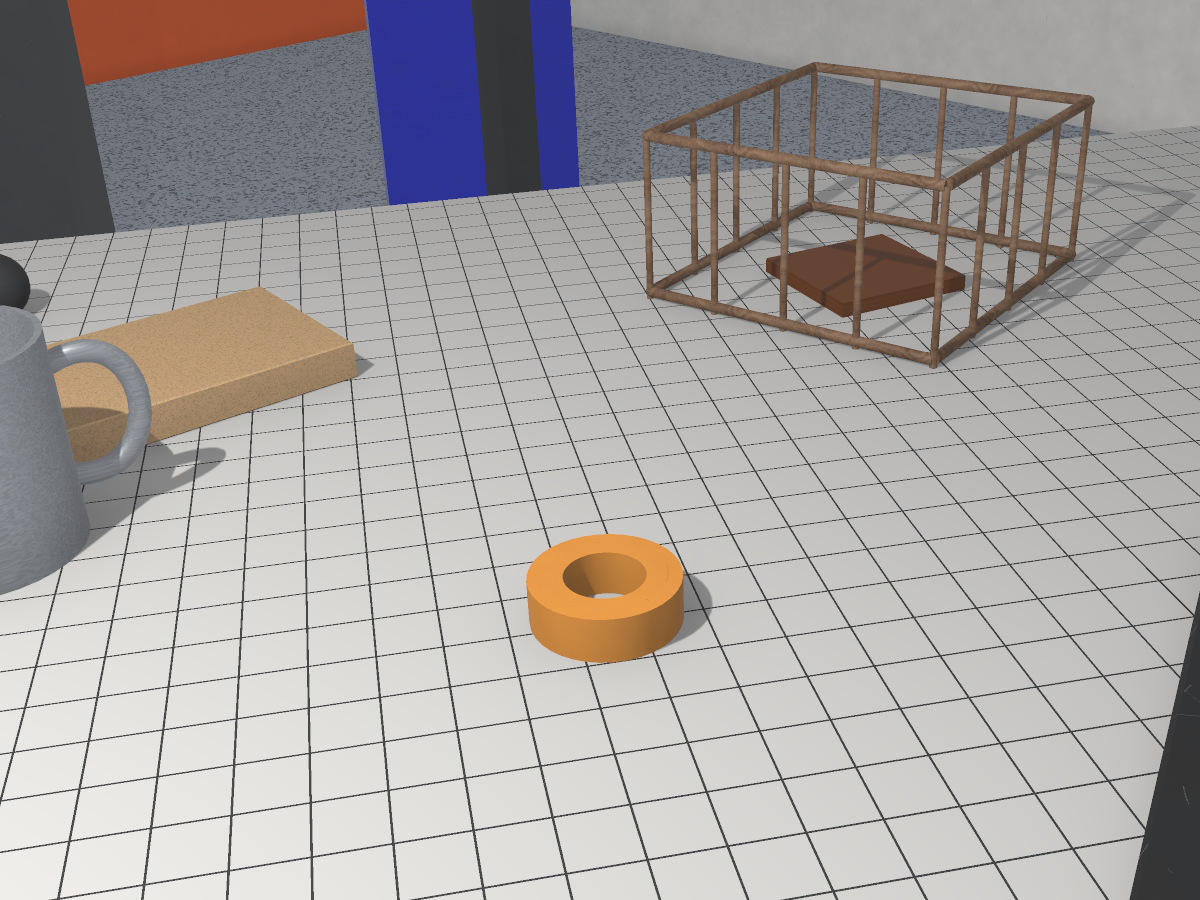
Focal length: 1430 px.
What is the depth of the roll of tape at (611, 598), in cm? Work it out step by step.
Real size ≈ 5.8 cm
Endpoints: (527, 598), (683, 598)
Size in the image = 683 - 527 = 156 px
Depth = focal length * real size / size in the image = 1430 * 5.8 / 156 = 53.2 cm
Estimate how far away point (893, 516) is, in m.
0.608
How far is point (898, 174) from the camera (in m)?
0.705
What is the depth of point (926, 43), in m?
3.567
